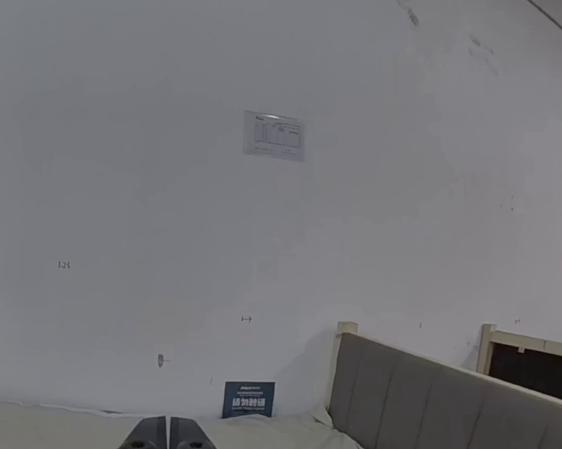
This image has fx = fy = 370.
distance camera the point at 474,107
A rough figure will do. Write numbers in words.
One hundred seventy-one centimetres.
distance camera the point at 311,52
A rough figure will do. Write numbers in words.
One hundred forty centimetres.
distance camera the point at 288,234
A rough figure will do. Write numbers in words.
One hundred twenty-seven centimetres.
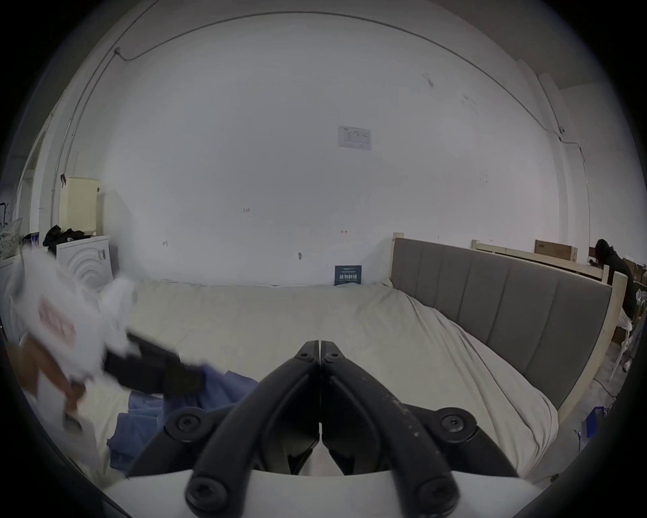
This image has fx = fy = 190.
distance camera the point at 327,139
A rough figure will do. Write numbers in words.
One hundred seven centimetres.
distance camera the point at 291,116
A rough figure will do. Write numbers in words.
One hundred one centimetres.
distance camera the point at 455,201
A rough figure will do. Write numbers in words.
One hundred twenty-four centimetres.
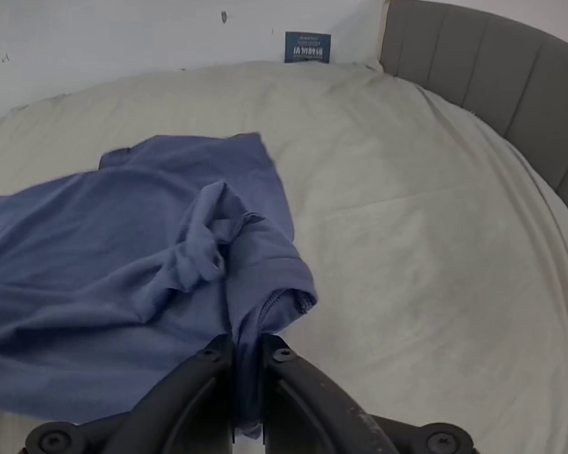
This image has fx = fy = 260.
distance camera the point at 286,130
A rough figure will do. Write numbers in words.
Thirty-eight centimetres.
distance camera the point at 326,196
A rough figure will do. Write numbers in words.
Twenty-eight centimetres.
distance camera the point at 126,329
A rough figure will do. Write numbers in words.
Fifteen centimetres.
